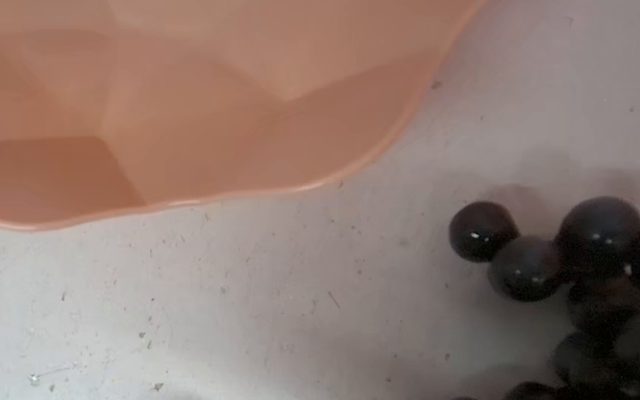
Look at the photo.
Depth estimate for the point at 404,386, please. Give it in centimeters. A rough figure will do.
18 centimeters.
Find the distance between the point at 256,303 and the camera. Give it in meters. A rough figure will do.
0.19 meters.
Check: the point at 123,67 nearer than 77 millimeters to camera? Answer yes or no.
No.
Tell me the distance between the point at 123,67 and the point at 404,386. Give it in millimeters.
153 millimeters.
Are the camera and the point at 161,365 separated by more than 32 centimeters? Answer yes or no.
No.
